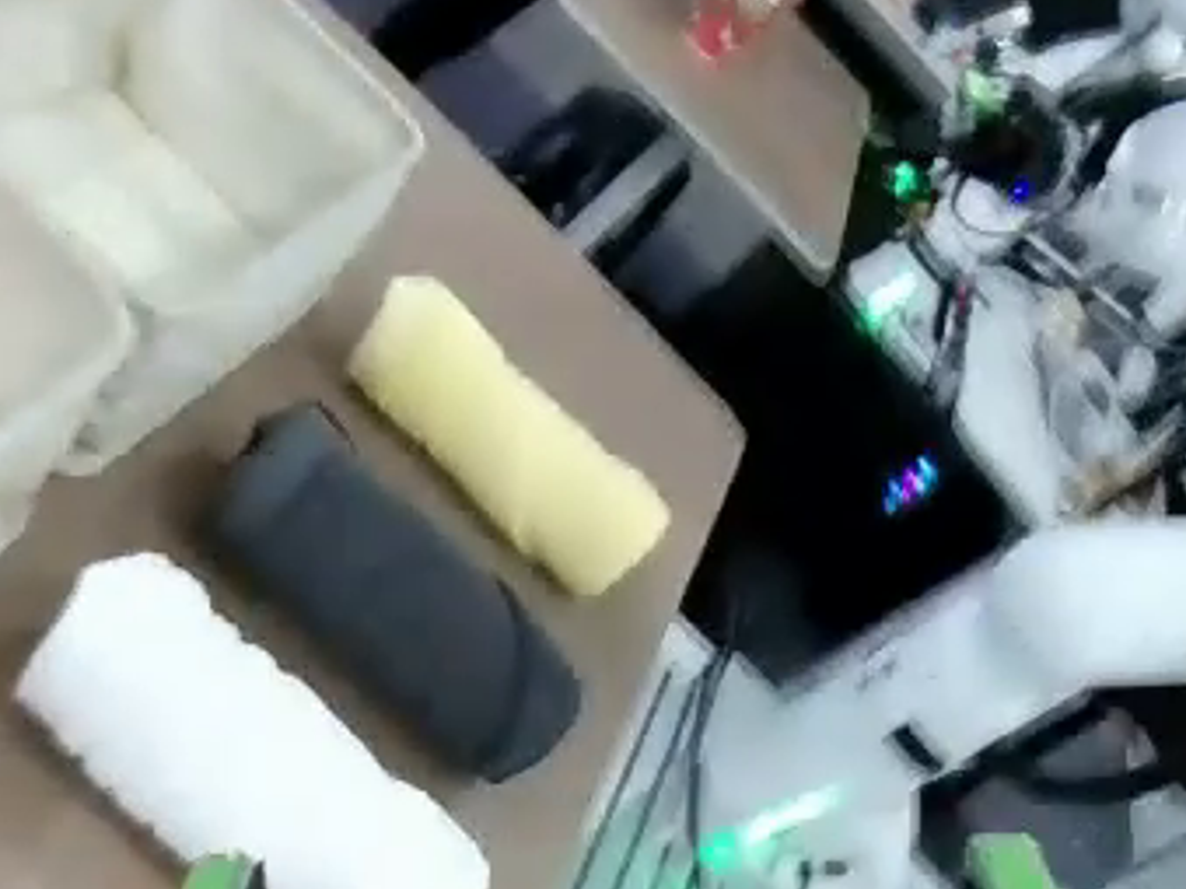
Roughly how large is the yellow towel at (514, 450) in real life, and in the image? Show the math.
True size: about 21.2 cm
Endpoints: (375, 315), (634, 566)
Size in the image = sqrt((634 - 375)^2 + (566 - 315)^2) = 361 px
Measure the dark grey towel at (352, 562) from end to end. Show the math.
True size: about 20.5 cm
Endpoints: (240, 455), (548, 750)
Size in the image = sqrt((548 - 240)^2 + (750 - 455)^2) = 426 px
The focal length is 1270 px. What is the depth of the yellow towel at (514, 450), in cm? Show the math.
Depth = focal length * true size / size in the image = 1270 * 21.2 / 361 = 74.6 cm
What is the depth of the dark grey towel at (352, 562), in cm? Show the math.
Depth = focal length * true size / size in the image = 1270 * 20.5 / 426 = 61.1 cm
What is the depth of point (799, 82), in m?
2.275
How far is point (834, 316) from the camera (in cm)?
188.9
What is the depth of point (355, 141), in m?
0.721
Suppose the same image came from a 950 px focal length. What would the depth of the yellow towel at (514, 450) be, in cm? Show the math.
Depth = focal length * true size / size in the image = 950 * 21.2 / 361 = 55.8 cm
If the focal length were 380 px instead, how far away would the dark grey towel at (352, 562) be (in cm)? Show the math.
Depth = focal length * true size / size in the image = 380 * 20.5 / 426 = 18.3 cm
